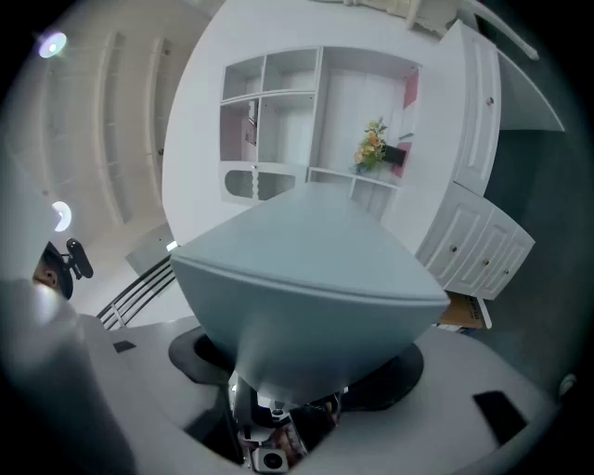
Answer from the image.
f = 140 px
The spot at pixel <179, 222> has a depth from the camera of 1.99 meters.
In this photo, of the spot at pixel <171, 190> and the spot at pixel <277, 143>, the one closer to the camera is the spot at pixel <277, 143>.
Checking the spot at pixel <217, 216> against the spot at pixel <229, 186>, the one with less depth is the spot at pixel <229, 186>.
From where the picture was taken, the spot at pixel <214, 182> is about 1.31 meters away.
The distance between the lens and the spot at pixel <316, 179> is 0.98 meters.
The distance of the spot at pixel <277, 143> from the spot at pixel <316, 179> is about 0.42 meters.
